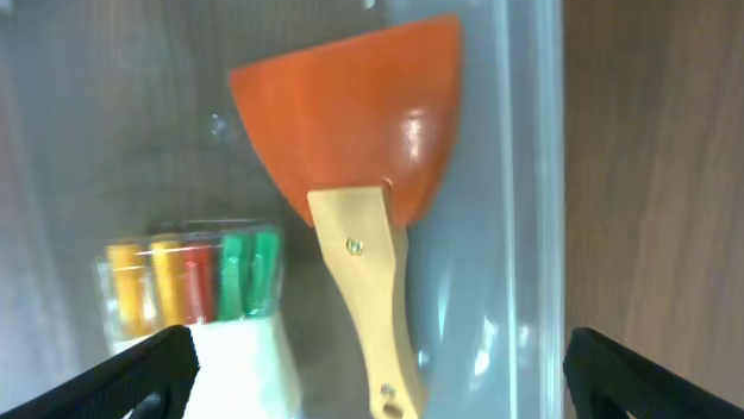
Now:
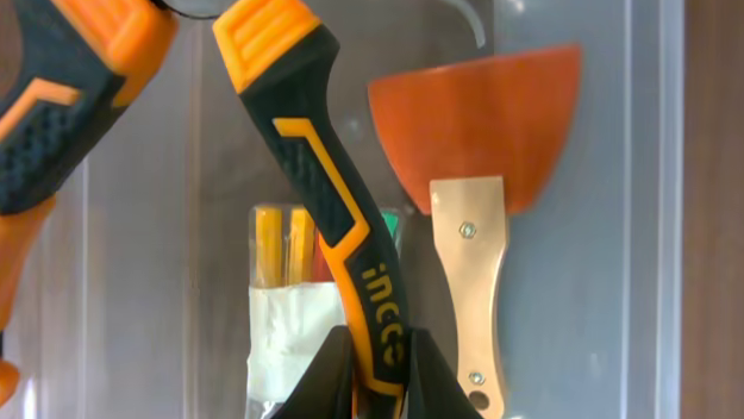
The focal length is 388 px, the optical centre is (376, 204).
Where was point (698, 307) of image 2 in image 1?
[671, 293]
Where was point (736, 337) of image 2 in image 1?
[706, 320]
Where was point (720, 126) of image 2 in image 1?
[719, 100]
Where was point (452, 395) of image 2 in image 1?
on the gripper
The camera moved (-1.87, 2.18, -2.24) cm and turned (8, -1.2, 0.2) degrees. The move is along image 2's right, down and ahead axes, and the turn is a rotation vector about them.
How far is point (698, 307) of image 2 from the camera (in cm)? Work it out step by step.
Same point in image 1: (671, 293)
Lens distortion: small
With the camera's turn undone = (671, 293) rotated by (-8, 1.2, -0.2) degrees = (698, 353)
Disparity in y = 353 - 307 = 46 px
Pixels from centre = 353 - 204 = 149 px
Depth = (focal length × move down - pixels from centre × move ahead) / disparity = (388 × 2.18 - 149 × (-2.24)) / 46 = (845.84 - (-333.76)) / 46 = 1179.6 / 46 = 25.6 cm
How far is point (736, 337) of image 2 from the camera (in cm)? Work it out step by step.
Same point in image 1: (706, 320)
Lens distortion: small
With the camera's turn undone = (706, 320) rotated by (-8, 1.2, -0.2) degrees = (739, 384)
Disparity in y = 384 - 337 = 47 px
Pixels from centre = 384 - 204 = 180 px
Depth = (focal length × move down - pixels from centre × move ahead) / disparity = (388 × 2.18 - 180 × (-2.24)) / 47 = (845.84 - (-403.2)) / 47 = 1249.04 / 47 = 26.6 cm
